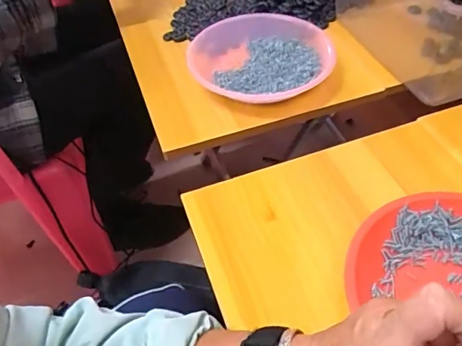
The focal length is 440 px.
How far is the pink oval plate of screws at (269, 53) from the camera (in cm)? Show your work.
Endpoints: (185, 58), (336, 58)
True size ≈ 20.6 cm
Size in the image = 336 - 185 = 151 px
Distance from the camera = focal length · true size / size in the image = 440 · 20.6 / 151 = 60.0 cm
